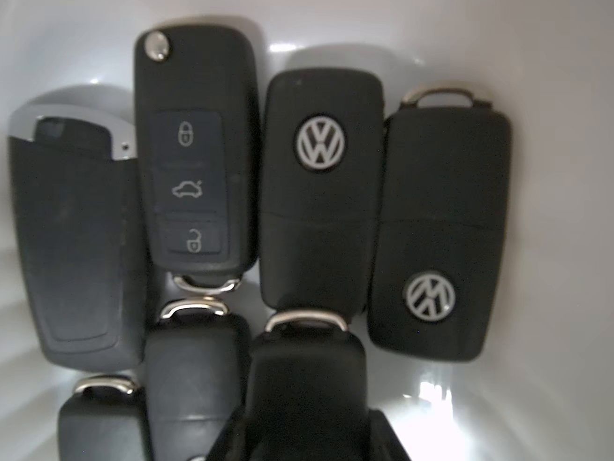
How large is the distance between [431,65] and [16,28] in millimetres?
111

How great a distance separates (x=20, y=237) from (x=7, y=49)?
1.87 inches

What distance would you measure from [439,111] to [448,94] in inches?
0.45

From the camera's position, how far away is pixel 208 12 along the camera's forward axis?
0.290 feet

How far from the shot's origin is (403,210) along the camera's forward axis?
0.078m

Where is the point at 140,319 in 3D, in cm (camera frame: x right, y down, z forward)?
(-4.9, 2.5, 9.3)

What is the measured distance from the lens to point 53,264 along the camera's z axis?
3.53 inches

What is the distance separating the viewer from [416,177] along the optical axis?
0.253 feet

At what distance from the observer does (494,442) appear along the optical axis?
0.326ft

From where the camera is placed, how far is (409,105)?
0.080m

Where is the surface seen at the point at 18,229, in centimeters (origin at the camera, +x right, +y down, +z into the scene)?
(-8.0, 0.0, 8.9)

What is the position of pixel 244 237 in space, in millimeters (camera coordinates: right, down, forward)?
(-17, 2, 85)

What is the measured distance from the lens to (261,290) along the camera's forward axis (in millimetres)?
87

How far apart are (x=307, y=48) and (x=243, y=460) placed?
0.331 ft

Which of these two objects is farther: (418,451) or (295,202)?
(418,451)

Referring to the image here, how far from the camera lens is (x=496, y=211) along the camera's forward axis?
0.076m

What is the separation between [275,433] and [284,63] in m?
0.091

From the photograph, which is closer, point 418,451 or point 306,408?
point 306,408

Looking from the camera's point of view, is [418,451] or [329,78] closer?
[329,78]

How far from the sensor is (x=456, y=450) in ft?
0.330

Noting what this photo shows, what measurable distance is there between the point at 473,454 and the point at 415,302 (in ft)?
0.199
